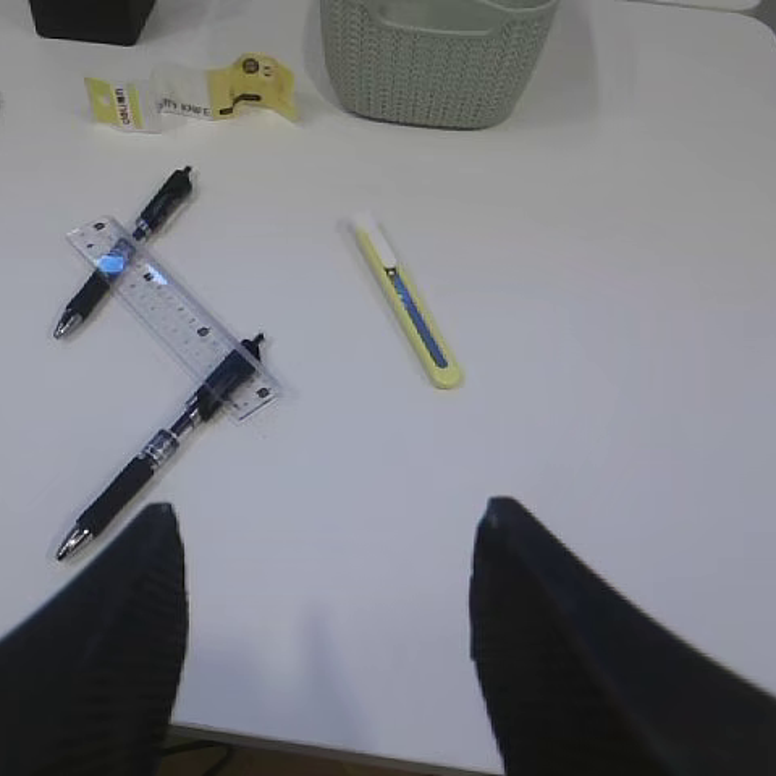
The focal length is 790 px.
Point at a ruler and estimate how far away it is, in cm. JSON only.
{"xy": [177, 319], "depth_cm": 40.9}
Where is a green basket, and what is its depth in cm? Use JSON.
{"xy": [429, 63], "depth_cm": 49.0}
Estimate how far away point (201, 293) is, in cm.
43.7
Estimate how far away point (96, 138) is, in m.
0.514
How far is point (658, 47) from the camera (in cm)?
60.6
